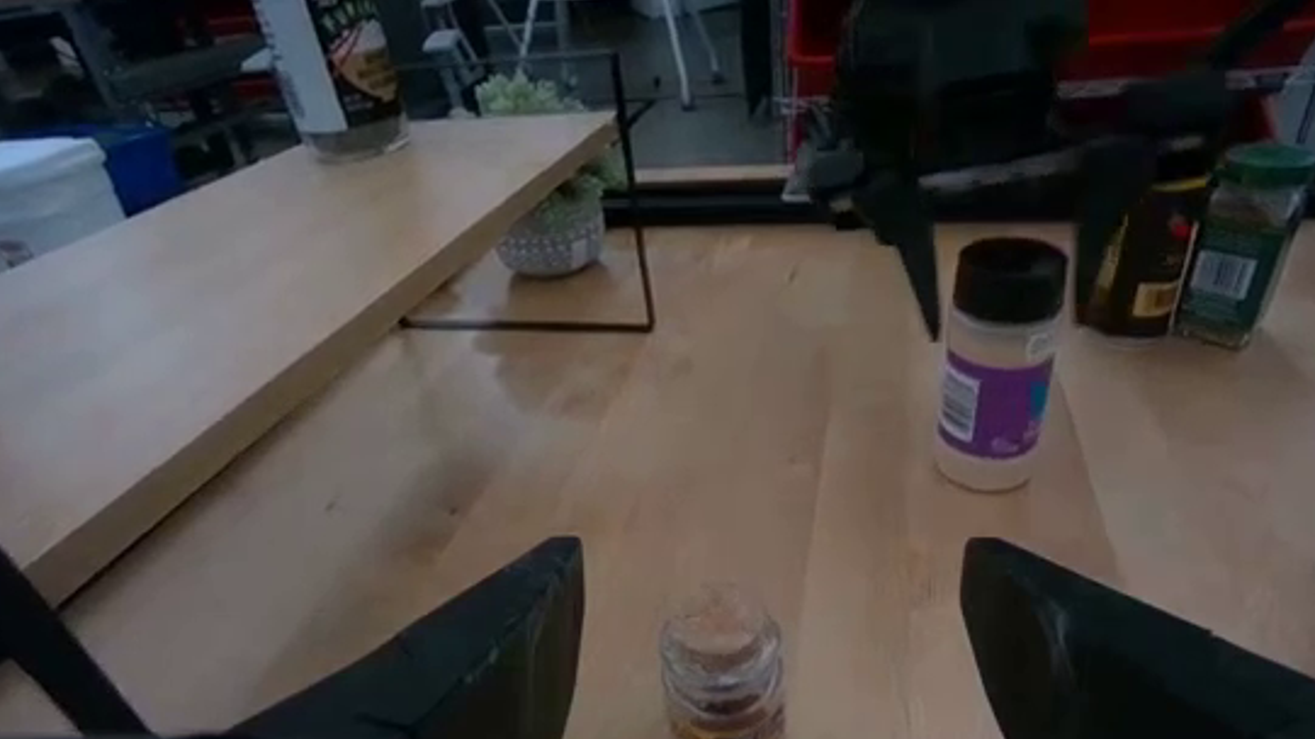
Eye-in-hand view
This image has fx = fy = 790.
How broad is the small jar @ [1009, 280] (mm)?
About 45 millimetres, judging by the image.

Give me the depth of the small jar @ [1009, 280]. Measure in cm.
It's about 32.6 centimetres away.

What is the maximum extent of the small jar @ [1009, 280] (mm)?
117 millimetres or so.

